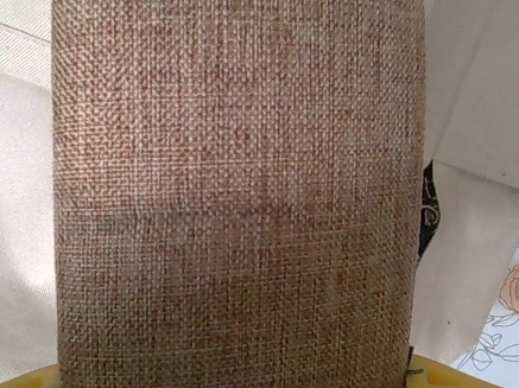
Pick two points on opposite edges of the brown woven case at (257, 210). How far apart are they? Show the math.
Actual span ≈ 5.7 cm
Opposite edges: (55, 210), (418, 210)
Span in the image = 418 - 55 = 363 px
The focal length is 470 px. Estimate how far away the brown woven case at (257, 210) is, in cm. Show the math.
Depth = focal length · actual span / span in the image = 470 · 5.7 / 363 = 7.4 cm
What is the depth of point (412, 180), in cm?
7.5
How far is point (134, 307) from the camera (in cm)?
6.6
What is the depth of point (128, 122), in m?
0.066
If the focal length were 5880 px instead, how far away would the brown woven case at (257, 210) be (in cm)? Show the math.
Depth = focal length · actual span / span in the image = 5880 · 5.7 / 363 = 92.3 cm
